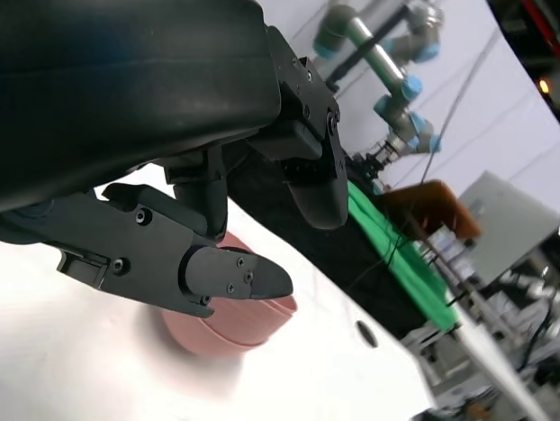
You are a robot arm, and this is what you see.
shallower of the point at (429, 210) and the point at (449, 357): The point at (429, 210)
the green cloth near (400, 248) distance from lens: 105.5 centimetres
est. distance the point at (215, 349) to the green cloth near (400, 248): 86.6 centimetres
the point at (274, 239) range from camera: 65.3 centimetres
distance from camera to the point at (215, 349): 29.2 centimetres
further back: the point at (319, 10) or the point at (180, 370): The point at (319, 10)
